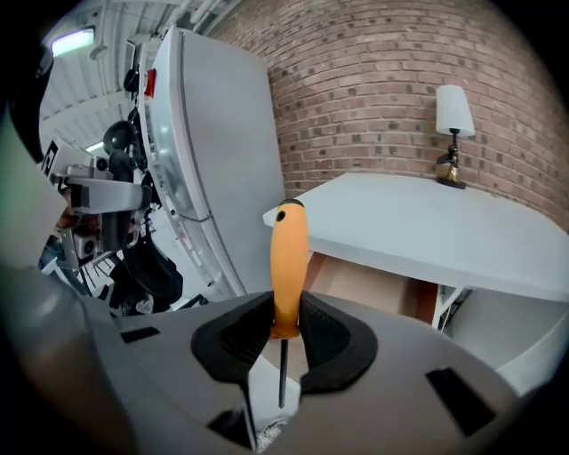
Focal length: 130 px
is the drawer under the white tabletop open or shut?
It's open.
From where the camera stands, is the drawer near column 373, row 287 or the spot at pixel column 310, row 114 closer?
The drawer near column 373, row 287.
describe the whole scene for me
A gripper holds a screwdriver with an orange handle, its shaft pointing down. Behind it is a white tabletop with a drawer beneath and a small lamp on top, against a brick wall. To the left are a tall white fridge-like unit and a cluttered workspace with ceiling lights.
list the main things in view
screwdriver, gripper fingers, white table, drawer, lamp, fridge-like white unit, brick wall
